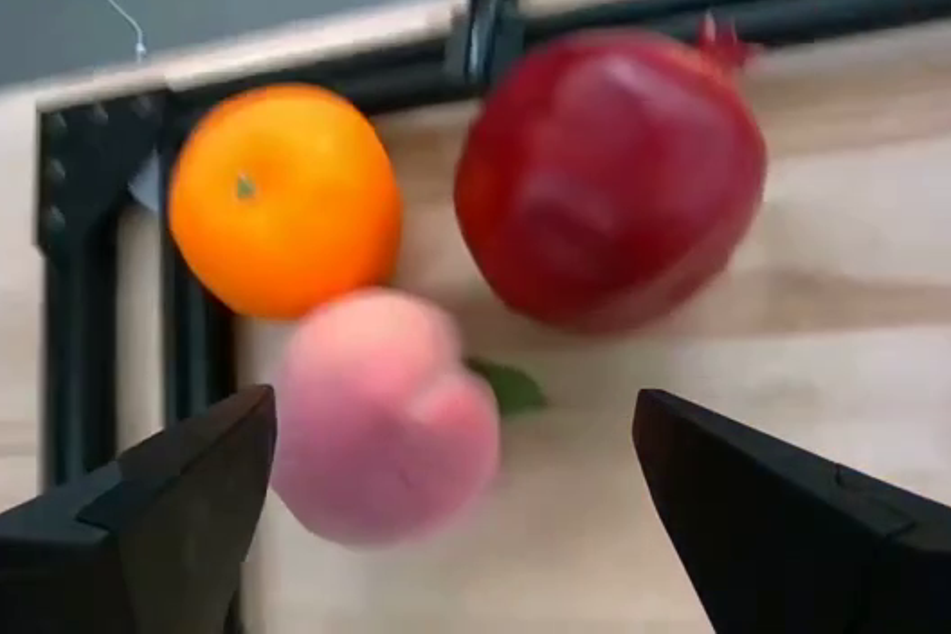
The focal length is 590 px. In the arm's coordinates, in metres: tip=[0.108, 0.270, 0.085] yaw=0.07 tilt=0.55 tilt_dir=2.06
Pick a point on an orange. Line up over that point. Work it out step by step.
Orange: pixel (285, 199)
Spot straight below the gripper: (510, 409)
Gap right in the image ≈ -0.058 m
Gap up in the image ≈ 0.060 m
Image right, in the arm's axes = (cos(yaw), sin(yaw)) = (cos(0.07), sin(0.07)) = (0.998, 0.070)
Image up, in the arm's axes = (-sin(yaw), cos(yaw)) = (-0.070, 0.998)
Move = gap right × image right + gap up × image up = -0.058 × (0.998, 0.070) + 0.060 × (-0.070, 0.998) = (-0.062, 0.056) m
Target = tip + move = (0.108, 0.270) + (-0.062, 0.056) = (0.046, 0.326) m
Distance to move = √((-0.062)² + 0.056²) = 0.084 m
Lined up already (within 0.02 m)? 0.084 ≥ 0.02, so no
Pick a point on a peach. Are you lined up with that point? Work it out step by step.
Peach: pixel (380, 415)
Spot straight below the gripper: (510, 409)
Gap right in the image ≈ -0.026 m
Gap up in the image ≈ 0.000 m
Image right, in the arm's axes = (cos(yaw), sin(yaw)) = (cos(0.07), sin(0.07)) = (0.998, 0.070)
Image up, in the arm's axes = (-sin(yaw), cos(yaw)) = (-0.070, 0.998)
Move = gap right × image right + gap up × image up = -0.026 × (0.998, 0.070) + 0.000 × (-0.070, 0.998) = (-0.026, -0.002) m
Target = tip + move = (0.108, 0.270) + (-0.026, -0.002) = (0.082, 0.268) m
Distance to move = √((-0.026)² + (-0.002)²) = 0.026 m
Lined up (within 0.02 m)? 0.026 ≥ 0.02, so no
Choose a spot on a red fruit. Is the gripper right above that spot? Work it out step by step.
Red fruit: pixel (609, 177)
Spot straight below the gripper: (510, 409)
Gap right in the image ≈ 0.030 m
Gap up in the image ≈ 0.055 m
Image right, in the arm's axes = (cos(yaw), sin(yaw)) = (cos(0.07), sin(0.07)) = (0.998, 0.070)
Image up, in the arm's axes = (-sin(yaw), cos(yaw)) = (-0.070, 0.998)
Move = gap right × image right + gap up × image up = 0.030 × (0.998, 0.070) + 0.055 × (-0.070, 0.998) = (0.026, 0.057) m
Target = tip + move = (0.108, 0.270) + (0.026, 0.057) = (0.134, 0.327) m
Distance to move = √(0.026² + 0.057²) = 0.063 m
Lined up (within 0.02 m)? 0.063 ≥ 0.02, so no
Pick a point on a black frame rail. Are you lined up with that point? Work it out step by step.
Black frame rail: pixel (87, 294)
Spot straight below the gripper: (510, 409)
Gap right in the image ≈ -0.161 m
Gap up in the image ≈ 0.044 m
Image right, in the arm's axes = (cos(yaw), sin(yaw)) = (cos(0.07), sin(0.07)) = (0.998, 0.070)
Image up, in the arm's axes = (-sin(yaw), cos(yaw)) = (-0.070, 0.998)
Move = gap right × image right + gap up × image up = -0.161 × (0.998, 0.070) + 0.044 × (-0.070, 0.998) = (-0.164, 0.033) m
Target = tip + move = (0.108, 0.270) + (-0.164, 0.033) = (-0.056, 0.303) m
Distance to move = √((-0.164)² + 0.033²) = 0.167 m
Lined up (within 0.02 m)? 0.167 ≥ 0.02, so no
